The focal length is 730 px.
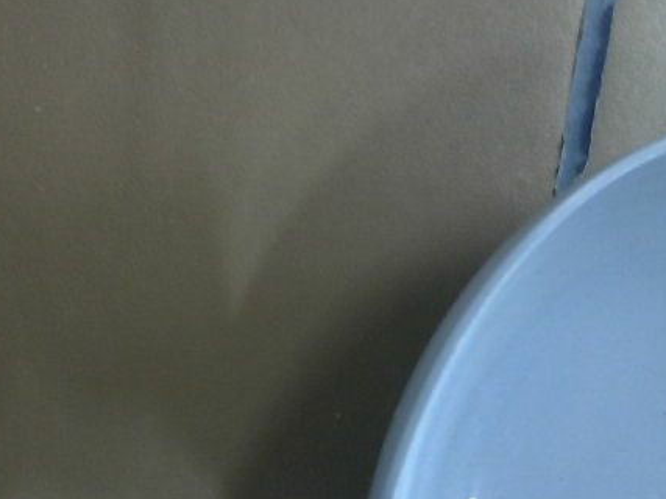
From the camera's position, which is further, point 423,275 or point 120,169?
point 423,275

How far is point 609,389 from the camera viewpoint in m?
0.195

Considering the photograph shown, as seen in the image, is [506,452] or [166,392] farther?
[506,452]

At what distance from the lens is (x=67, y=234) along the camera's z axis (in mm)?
141

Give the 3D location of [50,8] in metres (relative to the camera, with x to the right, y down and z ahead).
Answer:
(-0.053, -0.045, 0.132)

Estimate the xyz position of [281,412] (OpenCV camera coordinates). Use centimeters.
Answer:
(-1.2, 3.7, 16.8)

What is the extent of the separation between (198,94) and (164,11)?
0.68 inches

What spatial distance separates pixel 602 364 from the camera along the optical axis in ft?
0.630

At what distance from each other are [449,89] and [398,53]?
0.016m

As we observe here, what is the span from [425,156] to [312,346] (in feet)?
0.169

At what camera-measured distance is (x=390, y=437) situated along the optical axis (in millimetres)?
178

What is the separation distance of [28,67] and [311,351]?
0.085m

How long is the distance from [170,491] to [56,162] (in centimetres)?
7.6

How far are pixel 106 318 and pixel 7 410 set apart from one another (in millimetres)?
26

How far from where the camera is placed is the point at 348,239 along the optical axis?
16.6 cm

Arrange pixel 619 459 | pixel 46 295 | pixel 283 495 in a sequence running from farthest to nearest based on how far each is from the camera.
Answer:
pixel 619 459
pixel 283 495
pixel 46 295

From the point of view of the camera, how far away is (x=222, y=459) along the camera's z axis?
0.540 feet

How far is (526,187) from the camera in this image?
0.183m

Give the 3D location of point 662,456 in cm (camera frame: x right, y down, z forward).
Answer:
(9.0, 5.7, 20.4)

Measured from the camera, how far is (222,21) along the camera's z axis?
146 millimetres

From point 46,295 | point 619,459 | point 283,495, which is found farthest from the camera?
point 619,459

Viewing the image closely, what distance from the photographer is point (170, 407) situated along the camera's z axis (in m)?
0.157
